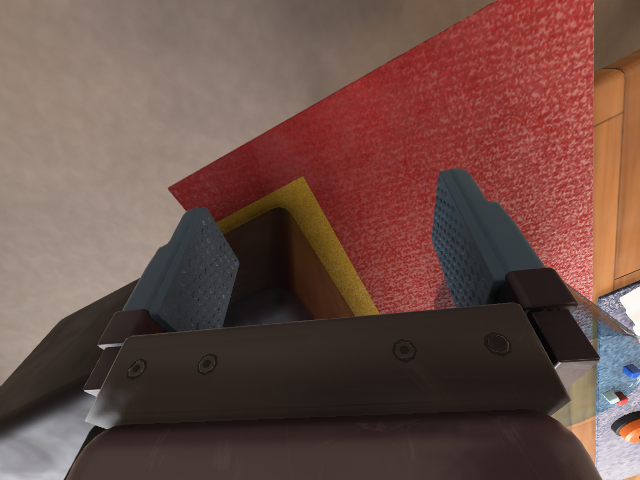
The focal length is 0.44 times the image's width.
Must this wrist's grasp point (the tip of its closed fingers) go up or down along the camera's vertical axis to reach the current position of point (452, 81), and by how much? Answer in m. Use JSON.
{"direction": "up", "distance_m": 0.161}

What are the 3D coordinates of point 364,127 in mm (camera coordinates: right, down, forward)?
(49, -124, 323)

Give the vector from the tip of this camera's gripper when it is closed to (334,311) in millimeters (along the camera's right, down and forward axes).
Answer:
(14, 86, 189)

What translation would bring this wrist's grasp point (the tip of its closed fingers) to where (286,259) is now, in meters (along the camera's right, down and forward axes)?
(-0.031, 0.024, 0.121)

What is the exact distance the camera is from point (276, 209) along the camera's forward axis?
0.340m

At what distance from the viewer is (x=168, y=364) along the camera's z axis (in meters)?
0.068

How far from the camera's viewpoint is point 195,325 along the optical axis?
0.350 feet

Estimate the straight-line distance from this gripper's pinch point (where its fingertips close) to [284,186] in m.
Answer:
0.226

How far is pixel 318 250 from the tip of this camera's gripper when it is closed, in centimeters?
26.5

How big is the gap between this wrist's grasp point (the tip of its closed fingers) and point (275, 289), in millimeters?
101

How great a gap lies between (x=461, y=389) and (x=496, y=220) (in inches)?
2.15

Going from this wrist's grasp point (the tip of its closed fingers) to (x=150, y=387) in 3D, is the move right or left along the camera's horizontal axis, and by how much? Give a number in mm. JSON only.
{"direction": "left", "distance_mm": 39}

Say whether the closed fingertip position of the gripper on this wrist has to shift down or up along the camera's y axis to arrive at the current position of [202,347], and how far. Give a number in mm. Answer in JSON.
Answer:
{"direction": "down", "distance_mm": 33}

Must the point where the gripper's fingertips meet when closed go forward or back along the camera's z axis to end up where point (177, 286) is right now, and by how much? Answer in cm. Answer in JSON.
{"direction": "back", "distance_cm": 3.3}

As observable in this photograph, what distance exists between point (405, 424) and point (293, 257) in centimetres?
21.9

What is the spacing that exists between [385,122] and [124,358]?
321 millimetres

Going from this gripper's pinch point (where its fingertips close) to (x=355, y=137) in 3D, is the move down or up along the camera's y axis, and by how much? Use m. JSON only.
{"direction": "up", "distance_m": 0.107}

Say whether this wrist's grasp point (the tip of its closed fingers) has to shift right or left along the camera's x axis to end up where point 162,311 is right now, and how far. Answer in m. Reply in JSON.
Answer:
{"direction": "left", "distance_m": 0.051}

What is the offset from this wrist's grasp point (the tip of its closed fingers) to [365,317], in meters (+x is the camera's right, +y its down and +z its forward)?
(0.008, 0.025, -0.065)

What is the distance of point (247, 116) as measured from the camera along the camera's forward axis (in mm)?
982
